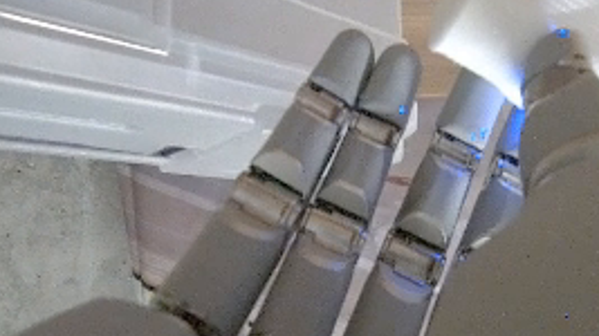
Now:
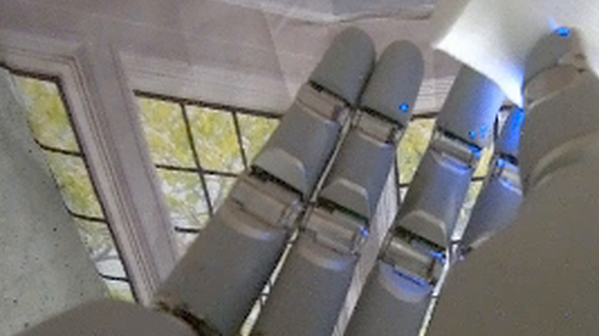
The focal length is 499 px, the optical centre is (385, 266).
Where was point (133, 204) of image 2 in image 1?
out of view
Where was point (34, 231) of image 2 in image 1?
out of view
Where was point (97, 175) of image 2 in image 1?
out of view
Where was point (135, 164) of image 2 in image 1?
out of view
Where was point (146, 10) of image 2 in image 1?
hidden
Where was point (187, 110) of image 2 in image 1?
out of view
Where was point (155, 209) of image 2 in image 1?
out of view
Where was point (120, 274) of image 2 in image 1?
out of view
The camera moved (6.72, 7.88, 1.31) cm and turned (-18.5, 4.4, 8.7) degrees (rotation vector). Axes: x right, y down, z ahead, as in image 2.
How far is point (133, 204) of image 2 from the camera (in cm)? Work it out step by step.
Match in image 1: out of view, so can't triangulate
Estimated depth ≈ 59.0 cm
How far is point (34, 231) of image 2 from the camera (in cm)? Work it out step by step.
Match in image 1: out of view, so can't triangulate
Estimated depth ≈ 69.5 cm
